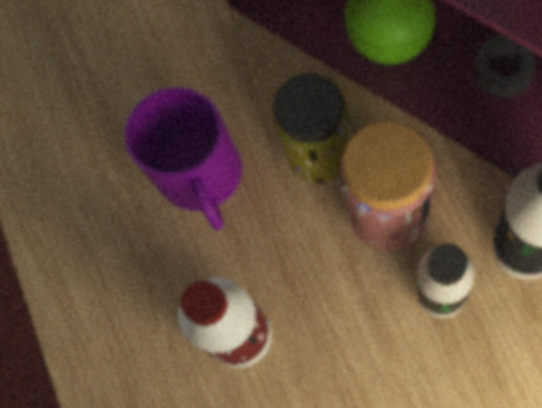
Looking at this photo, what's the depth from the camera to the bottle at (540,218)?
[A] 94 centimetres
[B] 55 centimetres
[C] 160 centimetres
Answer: [B] 55 centimetres
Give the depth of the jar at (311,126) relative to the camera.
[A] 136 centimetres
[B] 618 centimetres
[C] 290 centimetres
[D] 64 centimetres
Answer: [D] 64 centimetres
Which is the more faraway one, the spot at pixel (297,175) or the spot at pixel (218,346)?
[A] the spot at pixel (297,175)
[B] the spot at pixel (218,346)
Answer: [A] the spot at pixel (297,175)
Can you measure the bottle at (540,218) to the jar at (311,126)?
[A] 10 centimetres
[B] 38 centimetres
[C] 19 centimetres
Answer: [C] 19 centimetres
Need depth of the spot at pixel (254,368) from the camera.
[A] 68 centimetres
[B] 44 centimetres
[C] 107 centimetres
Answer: [A] 68 centimetres
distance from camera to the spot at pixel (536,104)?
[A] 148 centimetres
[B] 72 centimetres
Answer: [B] 72 centimetres
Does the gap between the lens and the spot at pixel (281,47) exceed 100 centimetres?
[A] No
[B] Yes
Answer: [A] No
